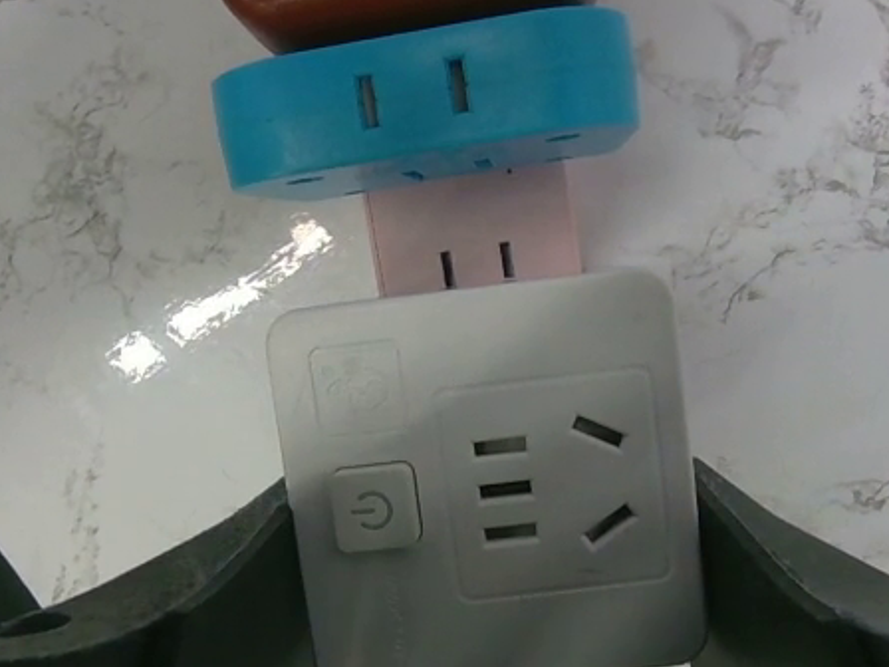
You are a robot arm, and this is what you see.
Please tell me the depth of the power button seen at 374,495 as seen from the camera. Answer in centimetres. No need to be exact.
11 centimetres
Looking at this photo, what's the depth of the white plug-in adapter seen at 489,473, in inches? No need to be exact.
4 inches
